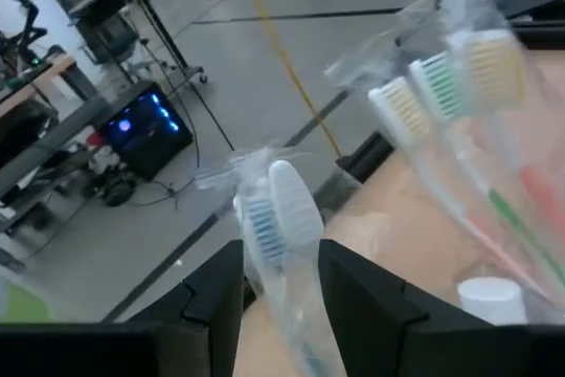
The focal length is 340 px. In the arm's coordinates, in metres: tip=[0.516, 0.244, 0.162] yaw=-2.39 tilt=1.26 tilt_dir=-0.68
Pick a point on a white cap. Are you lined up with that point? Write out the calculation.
White cap: at (490, 294)
Going straight down, the gripper lands at: (290, 271)
Error right in the image: about 0.068 m
Error up in the image: about 0.007 m (measured in the arm's xy plane; from this camera angle, the point appears below the landing spot)
Image right, in the arm's axes = (cos(yaw), sin(yaw)) = (cos(-2.39), sin(-2.39)) = (-0.731, -0.683)
Image up, in the arm's axes = (-sin(yaw), cos(yaw)) = (0.683, -0.731)
Move = error right * image right + error up * image up = 0.068 * (-0.731, -0.683) + 0.007 * (0.683, -0.731) = (-0.045, -0.052) m
New position = tip + move = (0.516, 0.244) + (-0.045, -0.052) = (0.471, 0.192) m
Distance to move = sqrt((-0.045)^2 + (-0.052)^2) = 0.069 m
Lined up (within 0.02 m)? 0.069 >= 0.02, so no
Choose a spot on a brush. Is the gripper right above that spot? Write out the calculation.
Brush: at (394, 101)
Going straight down, the gripper lands at: (290, 271)
Error right in the image: about 0.053 m
Error up in the image: about 0.045 m
Image right, in the arm's axes = (cos(yaw), sin(yaw)) = (cos(-2.39), sin(-2.39)) = (-0.731, -0.683)
Image up, in the arm's axes = (-sin(yaw), cos(yaw)) = (0.683, -0.731)
Move = error right * image right + error up * image up = 0.053 * (-0.731, -0.683) + 0.045 * (0.683, -0.731) = (-0.008, -0.069) m
New position = tip + move = (0.516, 0.244) + (-0.008, -0.069) = (0.508, 0.175) m
Distance to move = sqrt((-0.008)^2 + (-0.069)^2) = 0.069 m
Lined up (within 0.02 m)? 0.069 >= 0.02, so no
